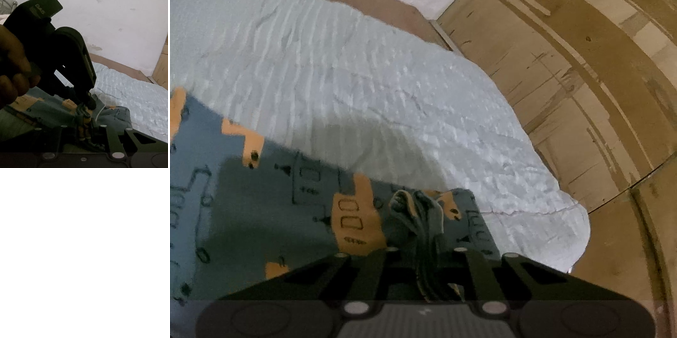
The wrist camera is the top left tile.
Give an estimate of the distance between the white wall seen at x=114, y=23 and the bed cover seen at x=153, y=104.
A. 9.14 m B. 4.64 m C. 2.36 m D. 1.20 m

D. 1.20 m

How far does the camera sit from the bed cover seen at x=153, y=104?
A. 0.42 m B. 0.22 m

A. 0.42 m

From the camera's viewpoint, is the white wall seen at x=114, y=23 closer in than the point at x=20, y=67?
A. Yes B. No

B. No

